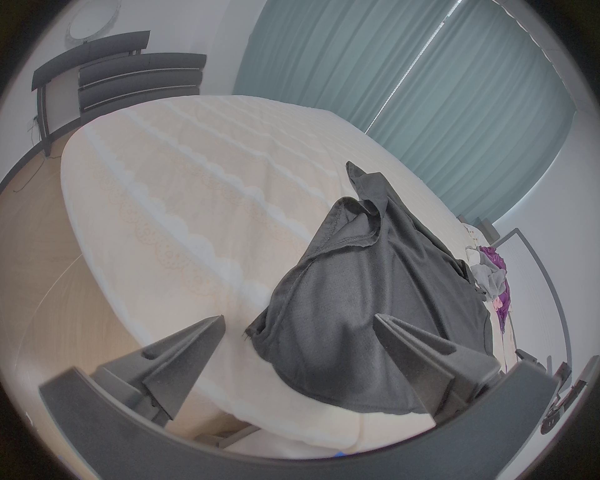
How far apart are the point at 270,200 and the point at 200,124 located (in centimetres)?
20.3

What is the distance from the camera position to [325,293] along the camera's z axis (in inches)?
4.85

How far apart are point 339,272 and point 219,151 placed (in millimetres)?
204

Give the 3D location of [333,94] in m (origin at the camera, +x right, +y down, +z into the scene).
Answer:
(0.304, -1.328, 1.150)

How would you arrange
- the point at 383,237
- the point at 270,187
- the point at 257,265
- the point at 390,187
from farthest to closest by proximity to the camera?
the point at 390,187
the point at 383,237
the point at 270,187
the point at 257,265

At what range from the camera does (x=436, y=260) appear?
0.265 meters

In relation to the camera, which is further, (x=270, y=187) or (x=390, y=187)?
(x=390, y=187)

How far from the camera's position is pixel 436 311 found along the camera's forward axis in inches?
6.78

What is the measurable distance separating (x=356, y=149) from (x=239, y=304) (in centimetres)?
57.4

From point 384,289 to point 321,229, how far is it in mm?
89

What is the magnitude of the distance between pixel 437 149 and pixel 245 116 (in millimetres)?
1623

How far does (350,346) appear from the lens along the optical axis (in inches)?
4.12

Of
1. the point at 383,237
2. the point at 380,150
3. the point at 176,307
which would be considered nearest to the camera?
the point at 176,307

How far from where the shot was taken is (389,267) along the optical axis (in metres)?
0.171

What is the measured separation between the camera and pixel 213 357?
0.078 m

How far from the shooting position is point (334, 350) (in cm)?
9.9

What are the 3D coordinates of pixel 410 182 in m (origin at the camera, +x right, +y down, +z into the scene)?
(0.524, -0.274, 0.650)

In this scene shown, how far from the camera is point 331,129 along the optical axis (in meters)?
0.536

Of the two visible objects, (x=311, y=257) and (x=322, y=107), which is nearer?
(x=311, y=257)

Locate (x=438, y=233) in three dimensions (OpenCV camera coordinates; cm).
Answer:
(42.6, -2.1, 40.2)

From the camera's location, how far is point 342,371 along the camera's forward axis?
0.302ft

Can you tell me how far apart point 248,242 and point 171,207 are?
74 millimetres

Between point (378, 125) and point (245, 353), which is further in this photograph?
point (378, 125)
